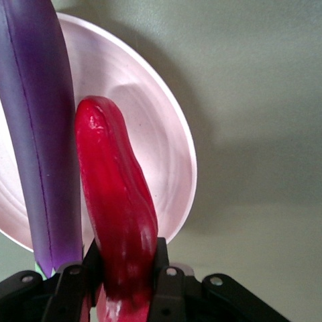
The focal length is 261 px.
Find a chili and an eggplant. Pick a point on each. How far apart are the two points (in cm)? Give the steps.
Chili: at (116, 215), depth ≈ 11.9 cm
Eggplant: at (37, 134), depth ≈ 13.6 cm
Offset in the image plane ≈ 5.8 cm
Depth offset = 13.6 - 11.9 = 1.7 cm
Distance = √(offset in the image plane² + depth offset²) = √(5.8² + 1.7²) = 6.0 cm
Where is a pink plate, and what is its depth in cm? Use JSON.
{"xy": [151, 148], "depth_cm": 17.8}
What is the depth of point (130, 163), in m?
0.12
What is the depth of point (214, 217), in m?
0.20
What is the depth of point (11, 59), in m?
0.12
